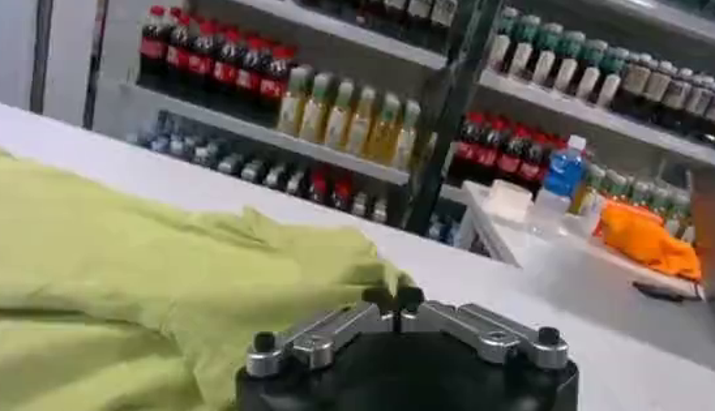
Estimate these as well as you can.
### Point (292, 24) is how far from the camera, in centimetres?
152 cm

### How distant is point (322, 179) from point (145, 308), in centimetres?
118 cm

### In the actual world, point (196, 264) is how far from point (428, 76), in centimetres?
133 cm

